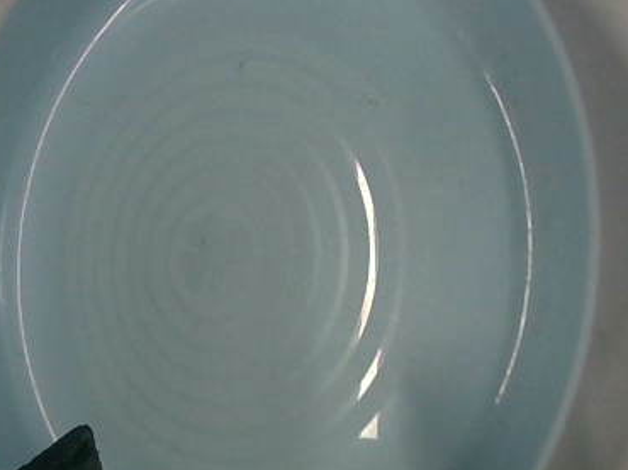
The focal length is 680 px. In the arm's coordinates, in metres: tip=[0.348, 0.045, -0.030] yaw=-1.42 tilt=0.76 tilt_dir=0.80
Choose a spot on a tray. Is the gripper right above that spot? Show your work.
Tray: at (275, 253)
Spot straight below the gripper: (474, 425)
Gap right in the image ≈ -0.049 m
Gap up in the image ≈ 0.037 m
Image right, in the arm's axes = (cos(yaw), sin(yaw)) = (cos(-1.42), sin(-1.42)) = (0.150, -0.989)
Image up, in the arm's axes = (-sin(yaw), cos(yaw)) = (0.989, 0.150)
Move = gap right × image right + gap up × image up = -0.049 × (0.150, -0.989) + 0.037 × (0.989, 0.150) = (0.029, 0.054) m
Goal = tip + move = (0.348, 0.045) + (0.029, 0.054) = (0.377, 0.099) m
Length of the move = √(0.029² + 0.054²) = 0.061 m
Lined up (within 0.02 m)? 0.061 ≥ 0.02, so no
